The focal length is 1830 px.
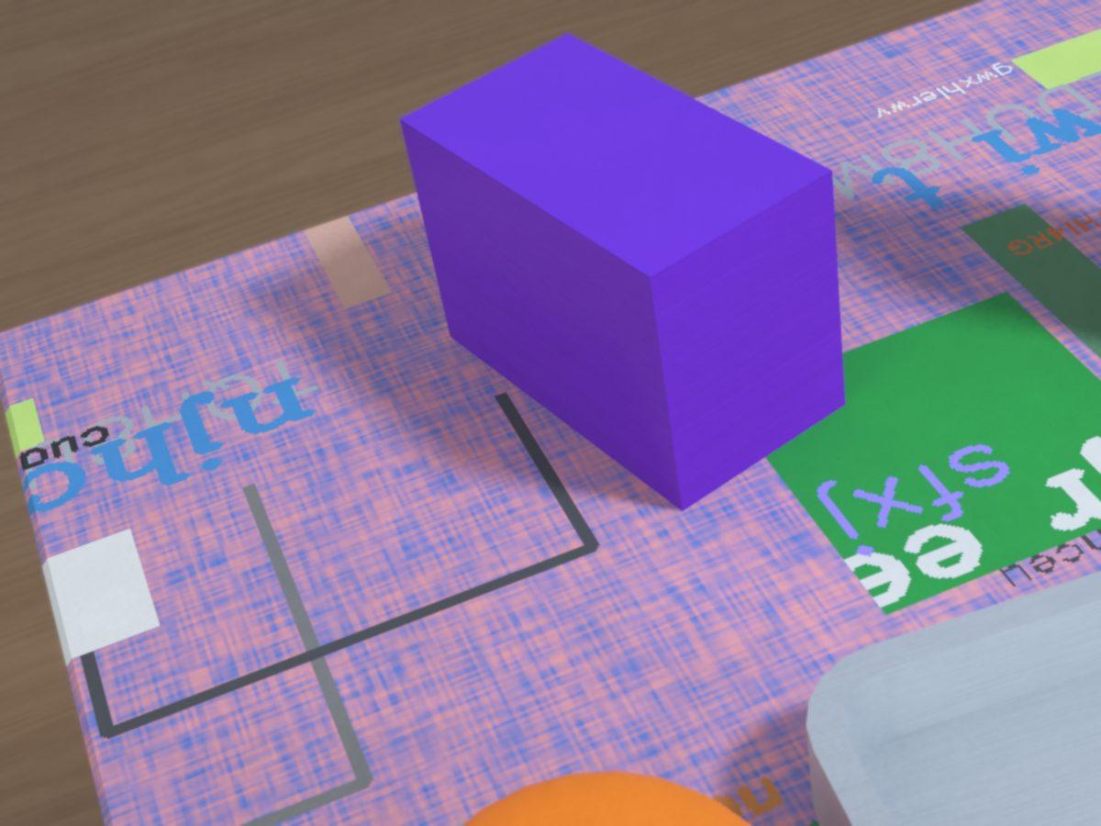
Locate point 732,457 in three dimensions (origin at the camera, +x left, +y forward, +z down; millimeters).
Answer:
(-45, 454, 11)

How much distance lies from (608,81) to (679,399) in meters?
0.094

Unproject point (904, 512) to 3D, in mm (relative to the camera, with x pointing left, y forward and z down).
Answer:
(-85, 440, 24)

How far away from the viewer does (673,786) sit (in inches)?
12.33

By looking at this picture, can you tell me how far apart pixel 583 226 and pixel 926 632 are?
0.122 meters

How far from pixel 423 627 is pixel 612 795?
0.448 ft

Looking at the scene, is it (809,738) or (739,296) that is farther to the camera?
(739,296)

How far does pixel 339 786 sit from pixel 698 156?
6.68 inches

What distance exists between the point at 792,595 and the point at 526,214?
4.36 inches

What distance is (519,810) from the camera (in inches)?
12.04

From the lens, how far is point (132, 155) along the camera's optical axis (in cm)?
219.7

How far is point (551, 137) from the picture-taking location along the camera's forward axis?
0.456m

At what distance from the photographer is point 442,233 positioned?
1.599 ft

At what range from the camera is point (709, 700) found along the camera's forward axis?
15.93 inches

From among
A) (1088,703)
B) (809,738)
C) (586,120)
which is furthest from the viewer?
(586,120)

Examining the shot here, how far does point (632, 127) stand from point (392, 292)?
11.5 centimetres

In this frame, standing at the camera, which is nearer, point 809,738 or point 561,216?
point 809,738

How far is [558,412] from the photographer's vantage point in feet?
1.587

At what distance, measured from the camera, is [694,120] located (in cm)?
45.2

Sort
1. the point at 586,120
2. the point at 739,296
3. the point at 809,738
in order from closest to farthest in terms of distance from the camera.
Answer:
1. the point at 809,738
2. the point at 739,296
3. the point at 586,120

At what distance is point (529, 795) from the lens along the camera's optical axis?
31.0cm

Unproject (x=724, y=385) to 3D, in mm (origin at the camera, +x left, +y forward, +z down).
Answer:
(-42, 439, -7)

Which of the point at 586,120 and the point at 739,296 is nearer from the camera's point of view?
the point at 739,296
